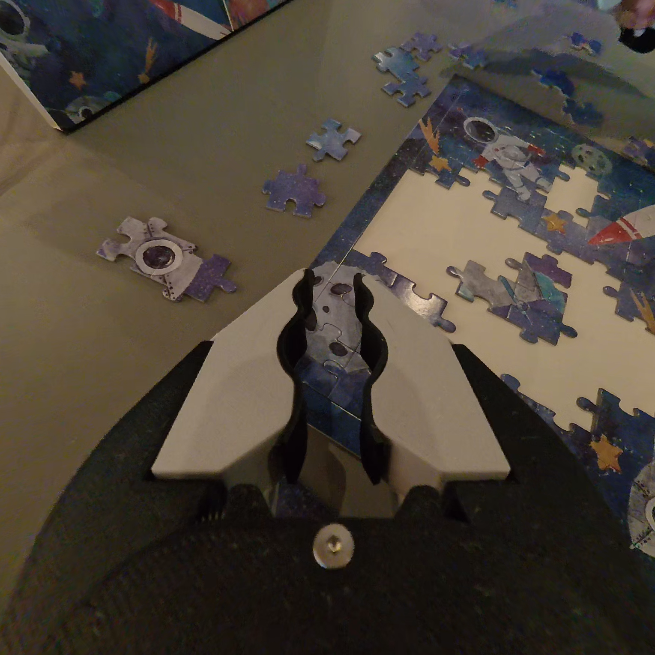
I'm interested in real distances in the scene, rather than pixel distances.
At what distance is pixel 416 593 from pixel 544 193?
0.270 m

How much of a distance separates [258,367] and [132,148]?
19.6 centimetres

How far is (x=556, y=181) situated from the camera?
241mm

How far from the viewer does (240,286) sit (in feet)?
0.601

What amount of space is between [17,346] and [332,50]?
29.3cm

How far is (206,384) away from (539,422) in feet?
0.246

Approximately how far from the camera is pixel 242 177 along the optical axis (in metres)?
0.210

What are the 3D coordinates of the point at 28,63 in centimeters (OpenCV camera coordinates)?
(-15.4, -13.7, 17.7)

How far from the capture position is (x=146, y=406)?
7.9 cm

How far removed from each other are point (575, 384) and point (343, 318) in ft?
0.428

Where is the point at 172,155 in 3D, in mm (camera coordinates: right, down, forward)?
(-95, -106, 210)

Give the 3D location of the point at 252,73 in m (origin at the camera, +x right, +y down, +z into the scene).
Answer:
(-0.055, -0.187, 0.246)

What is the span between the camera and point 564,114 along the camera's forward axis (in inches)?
10.77

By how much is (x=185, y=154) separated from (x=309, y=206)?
8.4 cm

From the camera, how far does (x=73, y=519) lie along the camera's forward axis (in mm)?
60

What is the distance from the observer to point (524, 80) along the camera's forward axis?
0.285 metres

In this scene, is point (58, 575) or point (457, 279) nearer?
point (58, 575)

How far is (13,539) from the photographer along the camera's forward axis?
13.5 cm

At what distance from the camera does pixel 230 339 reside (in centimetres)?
9.8

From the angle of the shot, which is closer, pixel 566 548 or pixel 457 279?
pixel 566 548
